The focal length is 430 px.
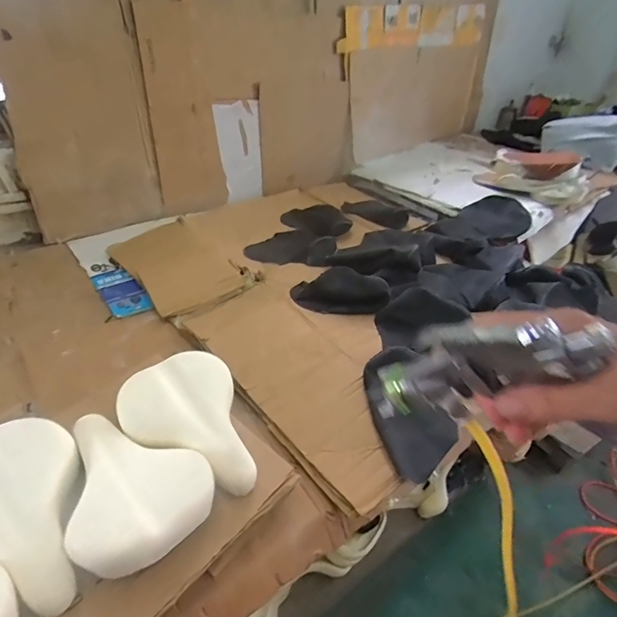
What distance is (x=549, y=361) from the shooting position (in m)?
0.236

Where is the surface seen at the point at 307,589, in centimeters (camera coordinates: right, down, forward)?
(-0.4, 73.6, 112.0)

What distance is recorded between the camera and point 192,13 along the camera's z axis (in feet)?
4.216

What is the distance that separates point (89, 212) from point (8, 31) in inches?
18.62

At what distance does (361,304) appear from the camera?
106.1 centimetres

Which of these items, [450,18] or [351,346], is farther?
[450,18]

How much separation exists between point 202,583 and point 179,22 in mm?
1430

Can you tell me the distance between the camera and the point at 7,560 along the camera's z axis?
1.623 feet

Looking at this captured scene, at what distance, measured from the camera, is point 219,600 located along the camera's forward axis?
589 mm

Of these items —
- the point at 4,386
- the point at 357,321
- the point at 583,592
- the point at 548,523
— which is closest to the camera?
the point at 4,386

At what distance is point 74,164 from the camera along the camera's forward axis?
123.2 cm

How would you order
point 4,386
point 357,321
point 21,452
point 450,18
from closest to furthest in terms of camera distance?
point 21,452, point 4,386, point 357,321, point 450,18

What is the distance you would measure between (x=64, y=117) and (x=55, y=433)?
3.178 ft

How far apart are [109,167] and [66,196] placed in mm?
150

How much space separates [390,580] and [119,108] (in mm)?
1540

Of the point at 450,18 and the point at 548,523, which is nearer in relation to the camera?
the point at 548,523

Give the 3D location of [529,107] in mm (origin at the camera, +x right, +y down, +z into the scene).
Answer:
(1090, -991, 2110)

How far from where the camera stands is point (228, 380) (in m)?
0.751

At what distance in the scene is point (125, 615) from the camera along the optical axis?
0.507 metres

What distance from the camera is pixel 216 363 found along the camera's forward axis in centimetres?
74.9

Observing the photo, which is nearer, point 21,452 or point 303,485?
point 21,452

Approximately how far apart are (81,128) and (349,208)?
877 mm

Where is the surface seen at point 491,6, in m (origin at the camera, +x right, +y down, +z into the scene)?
(0.745, -1.231, 1.744)
